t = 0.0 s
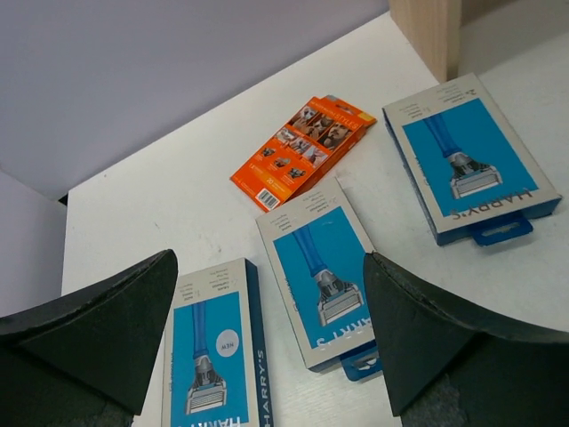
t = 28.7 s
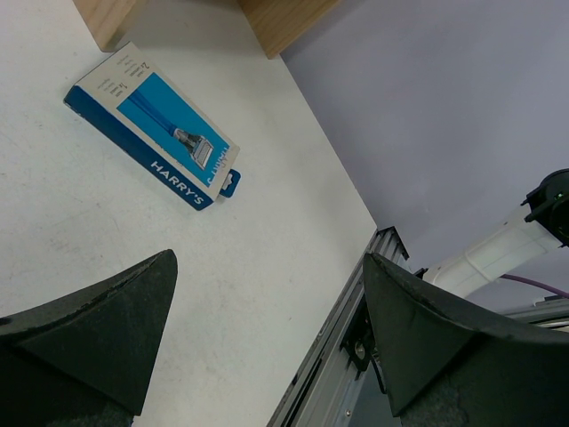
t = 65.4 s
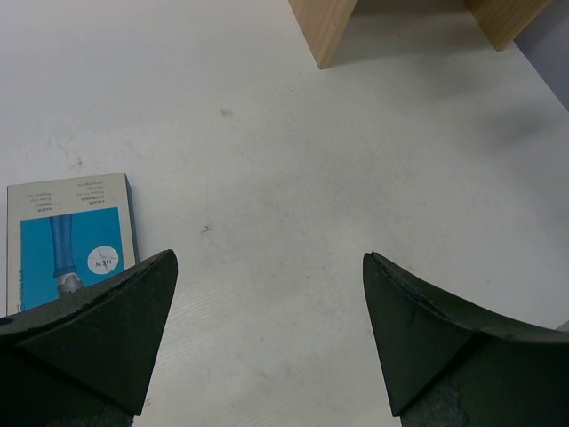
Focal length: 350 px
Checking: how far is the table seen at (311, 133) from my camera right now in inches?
About 19.5in

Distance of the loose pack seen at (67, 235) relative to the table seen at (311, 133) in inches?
About 12.9in

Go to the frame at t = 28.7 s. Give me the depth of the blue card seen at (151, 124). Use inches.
About 15.7in

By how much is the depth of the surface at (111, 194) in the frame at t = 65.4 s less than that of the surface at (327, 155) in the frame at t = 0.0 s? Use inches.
3.3in

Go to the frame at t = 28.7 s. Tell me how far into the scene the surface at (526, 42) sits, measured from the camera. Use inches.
About 24.9in

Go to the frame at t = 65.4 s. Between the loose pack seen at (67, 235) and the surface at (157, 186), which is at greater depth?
The surface at (157, 186)

